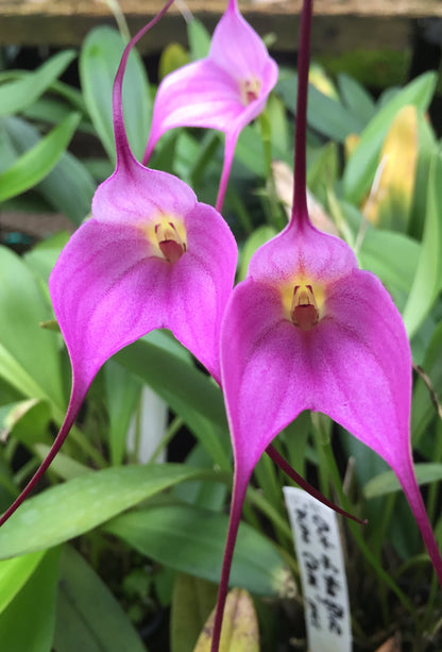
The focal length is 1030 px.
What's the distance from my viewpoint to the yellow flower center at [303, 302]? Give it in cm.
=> ~28.7 centimetres
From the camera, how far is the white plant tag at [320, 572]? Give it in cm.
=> ~39.6 centimetres
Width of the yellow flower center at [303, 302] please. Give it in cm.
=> ~1.2 centimetres
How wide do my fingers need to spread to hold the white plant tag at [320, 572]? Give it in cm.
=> ~1.7 centimetres
